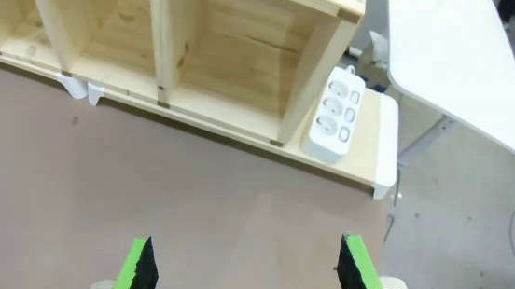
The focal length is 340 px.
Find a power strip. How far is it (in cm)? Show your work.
Location: (336, 112)
Opposite edges: (317, 108), (355, 124)
Size in pixels = √((355 - 317)² + (124 - 108)²) = 41 px
Real size ≈ 6.8 cm
Distance from the camera = focal length × real size / size in pixels = 340 × 6.8 / 41 = 56.4 cm
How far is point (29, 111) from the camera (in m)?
0.55
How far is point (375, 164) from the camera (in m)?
0.55
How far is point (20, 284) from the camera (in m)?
0.42
